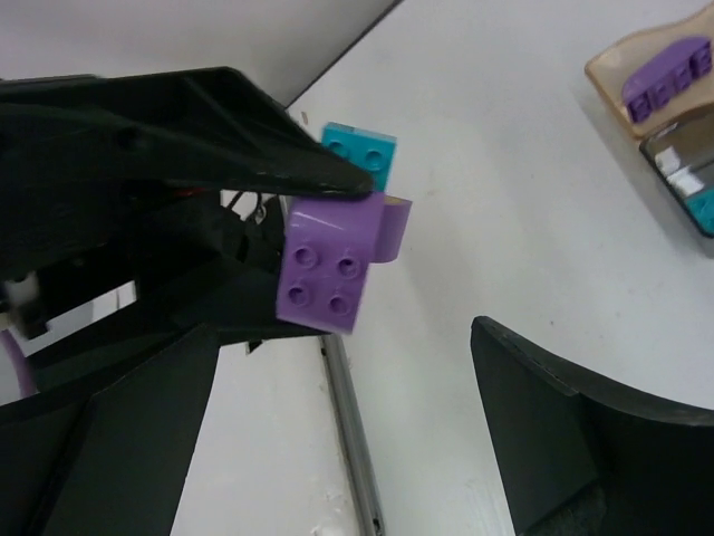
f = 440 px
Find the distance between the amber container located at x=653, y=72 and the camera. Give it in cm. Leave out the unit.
32.4

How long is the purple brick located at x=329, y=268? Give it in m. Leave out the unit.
0.050

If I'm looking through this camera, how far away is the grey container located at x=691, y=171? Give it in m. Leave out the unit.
0.301

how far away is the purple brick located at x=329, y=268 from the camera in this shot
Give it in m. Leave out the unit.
0.162

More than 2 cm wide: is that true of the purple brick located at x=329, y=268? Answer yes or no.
Yes.

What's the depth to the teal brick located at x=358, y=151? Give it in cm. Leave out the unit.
17.4

